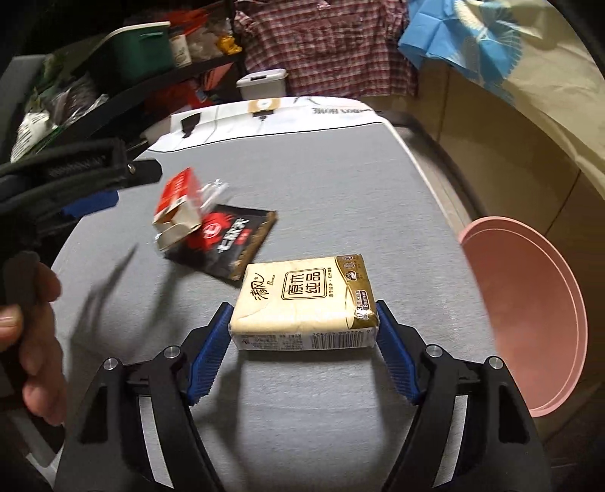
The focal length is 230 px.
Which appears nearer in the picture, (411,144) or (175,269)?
(175,269)

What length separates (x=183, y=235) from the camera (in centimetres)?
15.5

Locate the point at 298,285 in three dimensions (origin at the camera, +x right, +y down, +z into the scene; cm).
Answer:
(-0.2, 1.9, 11.6)

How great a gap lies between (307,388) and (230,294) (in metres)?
0.082

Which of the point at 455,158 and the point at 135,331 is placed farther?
the point at 455,158

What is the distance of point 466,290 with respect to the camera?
0.125 meters

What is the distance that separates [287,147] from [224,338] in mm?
261

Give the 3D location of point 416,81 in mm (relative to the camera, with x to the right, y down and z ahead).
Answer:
(528, -769, 768)

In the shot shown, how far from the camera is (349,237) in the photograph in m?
0.175

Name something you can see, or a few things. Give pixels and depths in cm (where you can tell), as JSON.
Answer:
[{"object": "pink bin", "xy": [529, 314]}, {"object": "black wrapper", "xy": [235, 242], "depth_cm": 17.5}, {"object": "tissue pack", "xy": [305, 303], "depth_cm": 10.7}, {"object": "grey counter", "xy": [340, 189], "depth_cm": 21.4}]

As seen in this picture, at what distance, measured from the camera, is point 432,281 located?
13.6 centimetres

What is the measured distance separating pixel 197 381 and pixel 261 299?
0.055 metres

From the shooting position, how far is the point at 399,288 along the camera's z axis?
5.50 inches

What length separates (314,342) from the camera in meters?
0.101

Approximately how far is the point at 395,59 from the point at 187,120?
37.68 inches

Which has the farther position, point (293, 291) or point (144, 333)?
point (144, 333)

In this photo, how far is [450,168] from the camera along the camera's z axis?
71.8cm

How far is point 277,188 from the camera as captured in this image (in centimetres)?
22.9
